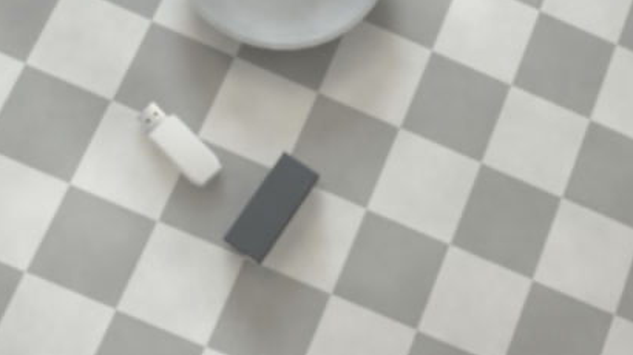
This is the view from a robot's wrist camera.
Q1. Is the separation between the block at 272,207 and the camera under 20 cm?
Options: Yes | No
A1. No

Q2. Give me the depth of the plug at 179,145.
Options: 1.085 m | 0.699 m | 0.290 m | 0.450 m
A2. 0.290 m

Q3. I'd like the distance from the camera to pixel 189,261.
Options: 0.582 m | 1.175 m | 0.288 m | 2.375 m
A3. 0.288 m

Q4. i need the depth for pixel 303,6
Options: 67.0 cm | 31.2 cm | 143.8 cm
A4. 31.2 cm

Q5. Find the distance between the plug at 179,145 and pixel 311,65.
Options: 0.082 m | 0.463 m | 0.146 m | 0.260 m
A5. 0.082 m

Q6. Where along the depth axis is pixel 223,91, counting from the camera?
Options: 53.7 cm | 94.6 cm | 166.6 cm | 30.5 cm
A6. 30.5 cm

